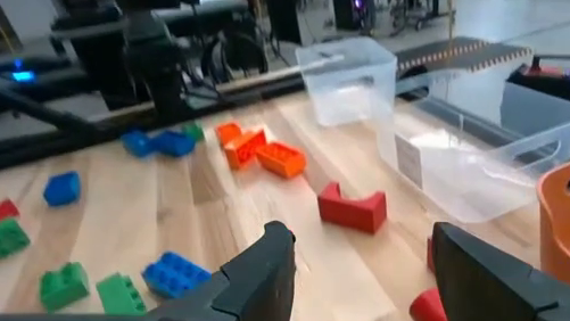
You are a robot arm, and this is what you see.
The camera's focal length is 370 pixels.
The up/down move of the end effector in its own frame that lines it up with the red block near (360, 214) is 9.7 cm down.
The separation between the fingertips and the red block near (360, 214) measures 23.8 cm.
